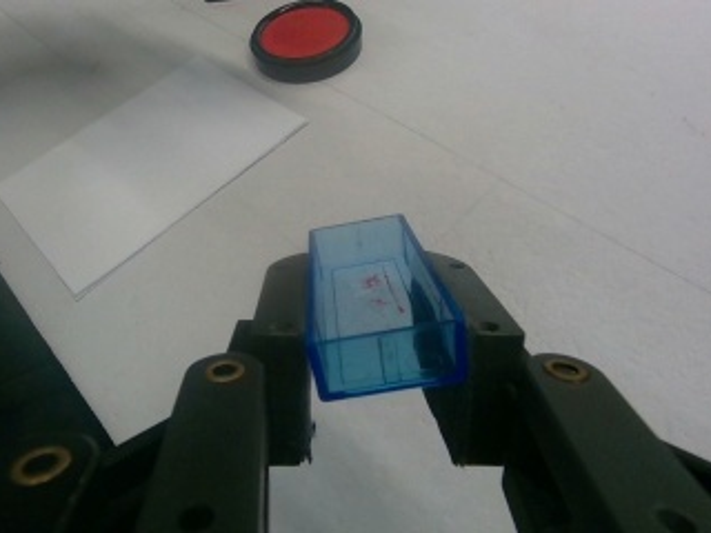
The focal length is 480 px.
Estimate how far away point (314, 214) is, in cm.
23.2
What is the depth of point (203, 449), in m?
0.06
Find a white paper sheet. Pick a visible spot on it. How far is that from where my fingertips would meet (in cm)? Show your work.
Where the fingertips would meet: pixel (359, 294), depth ≈ 11.2 cm
White paper sheet: pixel (114, 185), depth ≈ 25.9 cm
Forward = object depth - fingertip depth = 25.9 - 11.2 = 14.7 cm
Right of the fingertips ≈ -12.0 cm
Down from the fingertips ≈ -5.0 cm
Total distance = √(forward² + right² + down²) = √(14.7² + (-12.0)² + (-5.0)²) = 19.6 cm
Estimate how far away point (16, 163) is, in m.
0.28
